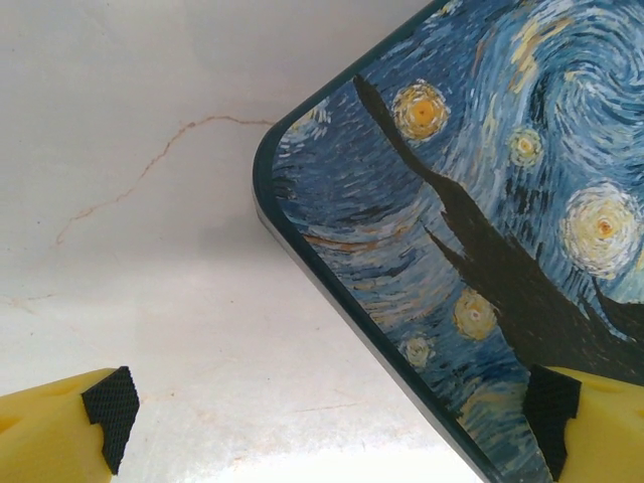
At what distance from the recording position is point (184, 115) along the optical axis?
0.148m

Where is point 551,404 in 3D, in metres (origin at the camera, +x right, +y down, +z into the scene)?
(0.049, 0.035, 0.084)

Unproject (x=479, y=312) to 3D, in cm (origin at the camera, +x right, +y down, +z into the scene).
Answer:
(3.9, 1.8, 9.8)

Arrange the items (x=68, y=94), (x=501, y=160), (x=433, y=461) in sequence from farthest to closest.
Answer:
1. (x=433, y=461)
2. (x=68, y=94)
3. (x=501, y=160)

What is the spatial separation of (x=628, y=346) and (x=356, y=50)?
0.451ft

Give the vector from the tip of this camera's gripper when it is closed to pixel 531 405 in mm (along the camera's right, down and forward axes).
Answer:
(48, 4, -1)

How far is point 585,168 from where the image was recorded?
0.334 feet

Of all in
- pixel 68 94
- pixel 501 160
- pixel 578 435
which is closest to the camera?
pixel 578 435

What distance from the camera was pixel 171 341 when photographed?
147 mm

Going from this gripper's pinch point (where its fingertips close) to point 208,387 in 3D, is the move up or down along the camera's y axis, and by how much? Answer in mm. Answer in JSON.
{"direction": "down", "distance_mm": 21}

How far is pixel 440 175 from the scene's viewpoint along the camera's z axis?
98 millimetres

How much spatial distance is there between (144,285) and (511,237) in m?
0.124

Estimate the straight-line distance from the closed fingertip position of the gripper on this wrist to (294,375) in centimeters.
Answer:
6.6

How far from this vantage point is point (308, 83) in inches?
6.19

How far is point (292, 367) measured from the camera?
0.156 meters

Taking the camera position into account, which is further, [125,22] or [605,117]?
[125,22]

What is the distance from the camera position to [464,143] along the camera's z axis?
98 millimetres

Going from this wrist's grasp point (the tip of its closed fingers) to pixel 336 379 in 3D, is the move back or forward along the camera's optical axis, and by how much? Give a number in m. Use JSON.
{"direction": "forward", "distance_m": 0.066}

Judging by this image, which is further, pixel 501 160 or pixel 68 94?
pixel 68 94

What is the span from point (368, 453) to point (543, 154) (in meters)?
0.131

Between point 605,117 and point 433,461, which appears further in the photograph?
point 433,461

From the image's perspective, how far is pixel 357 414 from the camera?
161mm

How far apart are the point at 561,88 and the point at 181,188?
12.5 centimetres

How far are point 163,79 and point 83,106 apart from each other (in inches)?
1.18

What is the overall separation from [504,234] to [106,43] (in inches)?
5.90

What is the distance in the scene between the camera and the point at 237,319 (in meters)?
0.152

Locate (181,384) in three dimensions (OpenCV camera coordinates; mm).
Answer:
(-53, 54, 148)
